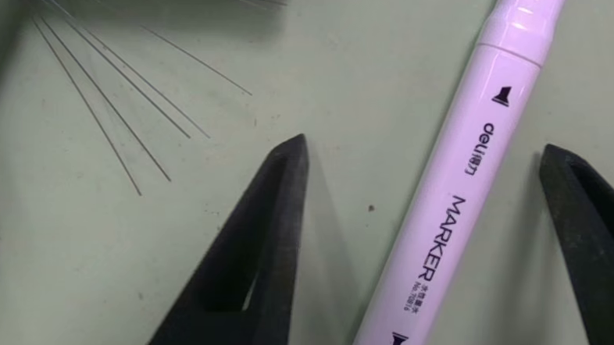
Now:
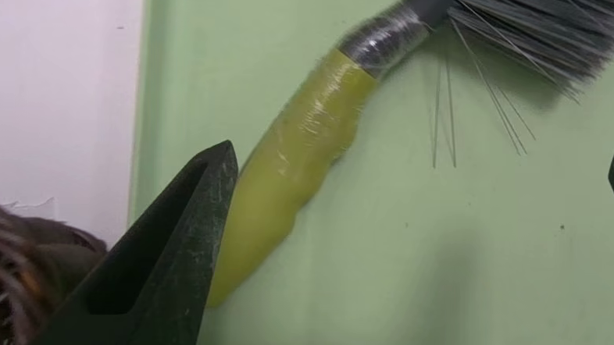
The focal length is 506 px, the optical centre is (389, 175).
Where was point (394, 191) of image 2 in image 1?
[99, 253]
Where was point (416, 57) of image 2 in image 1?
[29, 35]
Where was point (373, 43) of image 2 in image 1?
out of view
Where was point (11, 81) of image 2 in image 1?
out of view
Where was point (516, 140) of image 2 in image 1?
[244, 104]
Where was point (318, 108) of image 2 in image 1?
out of view
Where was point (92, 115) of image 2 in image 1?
out of view
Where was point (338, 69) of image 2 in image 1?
out of view
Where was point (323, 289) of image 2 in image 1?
out of view
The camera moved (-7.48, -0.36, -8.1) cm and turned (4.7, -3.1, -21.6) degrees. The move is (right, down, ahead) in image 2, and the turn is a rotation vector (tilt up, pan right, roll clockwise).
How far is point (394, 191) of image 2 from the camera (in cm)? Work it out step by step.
In image 1: (99, 253)
Lens distortion: small
Corrected for the turn = (99, 253) rotated by (-4.7, 3.1, 21.6) degrees = (116, 187)
Disparity in x = 116 - 394 = -278 px
Pixels from centre = 116 - 389 = -273 px
Depth = (focal length × move right - pixels from centre × move ahead) / disparity = (506 × (-7.48) - (-273) × (-8.1)) / (-278) = (-3784.88 - 2211.3) / (-278) = -5996.18 / (-278) = 21.6 cm
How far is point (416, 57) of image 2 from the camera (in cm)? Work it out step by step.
In image 1: (29, 35)
Lens distortion: small
Corrected for the turn = (29, 35) rotated by (-4.7, 3.1, 21.6) degrees = (141, -28)
Disparity in x = 141 - 416 = -275 px
Pixels from centre = 141 - 389 = -248 px
Depth = (focal length × move right - pixels from centre × move ahead) / disparity = (506 × (-7.48) - (-248) × (-8.1)) / (-275) = (-3784.88 - 2008.8) / (-275) = -5793.68 / (-275) = 21.1 cm
